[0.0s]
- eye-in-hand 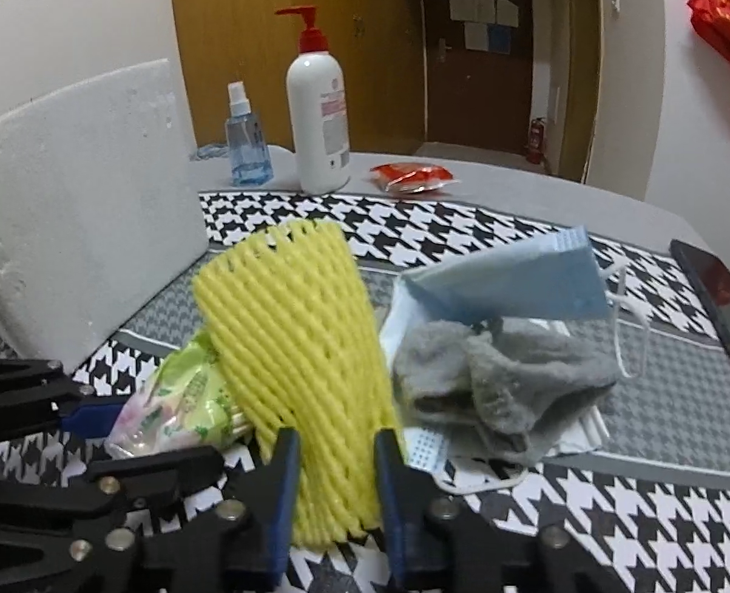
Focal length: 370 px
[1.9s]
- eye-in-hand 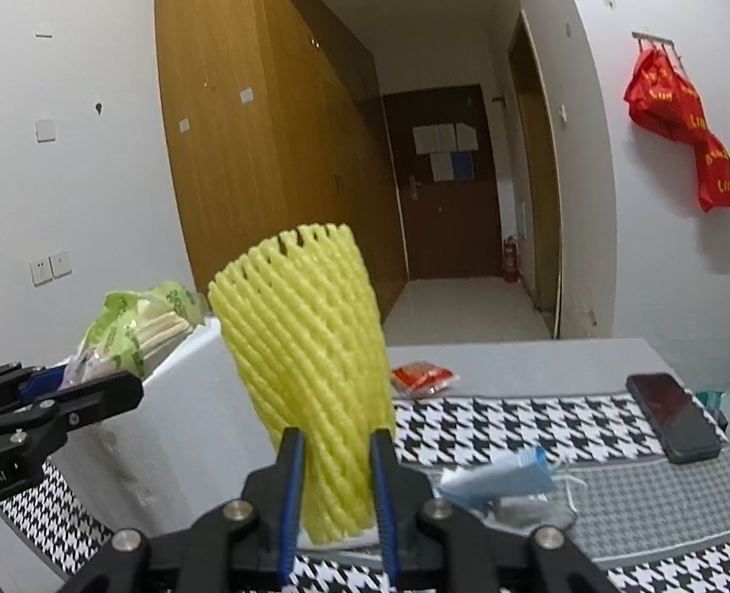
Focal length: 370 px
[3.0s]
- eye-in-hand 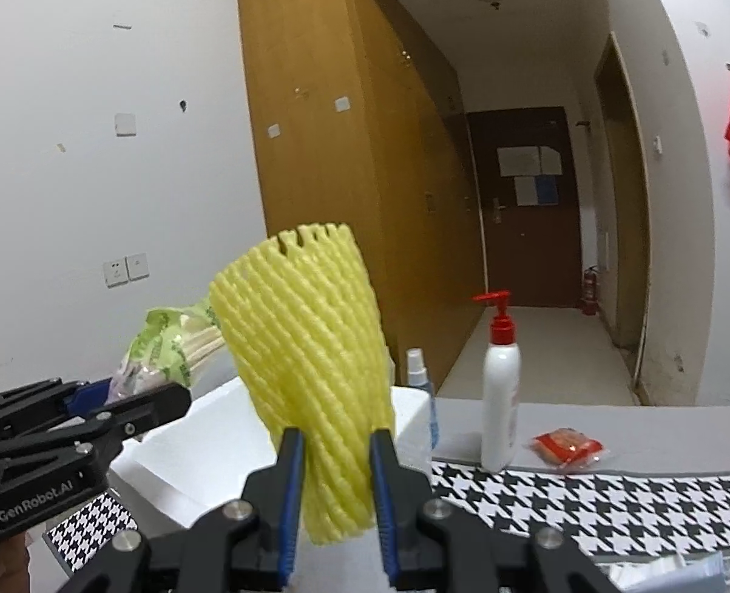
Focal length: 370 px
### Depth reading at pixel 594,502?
About 11.3 inches.

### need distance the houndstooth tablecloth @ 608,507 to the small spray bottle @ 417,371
About 10.9 inches.

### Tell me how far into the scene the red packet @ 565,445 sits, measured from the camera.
About 14.2 inches.

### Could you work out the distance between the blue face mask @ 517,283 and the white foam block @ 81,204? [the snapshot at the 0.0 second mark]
About 9.1 inches.

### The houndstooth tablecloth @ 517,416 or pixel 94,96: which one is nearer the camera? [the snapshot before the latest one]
The houndstooth tablecloth @ 517,416.

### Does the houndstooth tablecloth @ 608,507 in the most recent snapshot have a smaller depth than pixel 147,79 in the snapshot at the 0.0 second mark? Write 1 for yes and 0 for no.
0

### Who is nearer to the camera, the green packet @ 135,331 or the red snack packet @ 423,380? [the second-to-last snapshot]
The green packet.

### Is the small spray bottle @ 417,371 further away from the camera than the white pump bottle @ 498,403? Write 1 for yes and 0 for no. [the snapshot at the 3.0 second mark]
1

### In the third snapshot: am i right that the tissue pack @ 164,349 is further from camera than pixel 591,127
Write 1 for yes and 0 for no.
0

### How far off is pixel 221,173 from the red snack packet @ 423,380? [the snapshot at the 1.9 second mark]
About 57.4 inches.

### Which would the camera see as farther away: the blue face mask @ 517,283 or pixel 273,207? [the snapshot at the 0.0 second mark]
Pixel 273,207.

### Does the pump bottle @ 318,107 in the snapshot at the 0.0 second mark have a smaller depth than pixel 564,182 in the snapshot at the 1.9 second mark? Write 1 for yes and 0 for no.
1

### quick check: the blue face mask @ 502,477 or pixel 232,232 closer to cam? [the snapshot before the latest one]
The blue face mask @ 502,477.

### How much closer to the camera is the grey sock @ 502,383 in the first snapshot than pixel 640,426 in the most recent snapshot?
10.8 inches.

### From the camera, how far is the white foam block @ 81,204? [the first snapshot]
About 6.5 inches.

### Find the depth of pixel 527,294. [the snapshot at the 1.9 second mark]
About 125.1 inches.

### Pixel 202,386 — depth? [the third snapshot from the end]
About 5.2 inches.

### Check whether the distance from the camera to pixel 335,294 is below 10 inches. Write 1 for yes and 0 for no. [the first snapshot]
1

